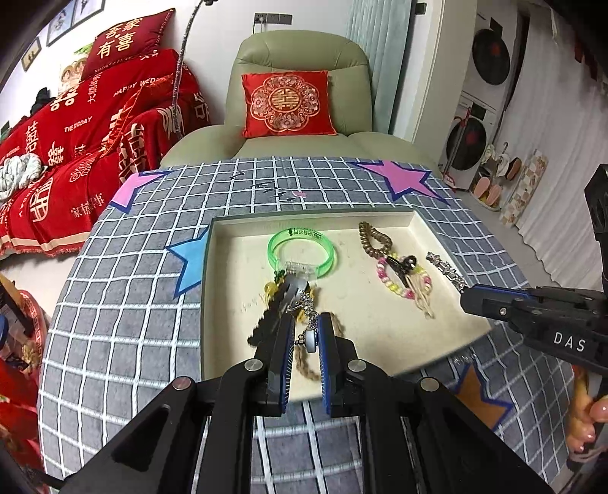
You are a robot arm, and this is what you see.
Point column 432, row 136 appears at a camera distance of 1062 millimetres.
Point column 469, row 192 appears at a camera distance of 1803 millimetres.
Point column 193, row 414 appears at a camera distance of 60 millimetres.
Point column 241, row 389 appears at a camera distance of 66 millimetres.
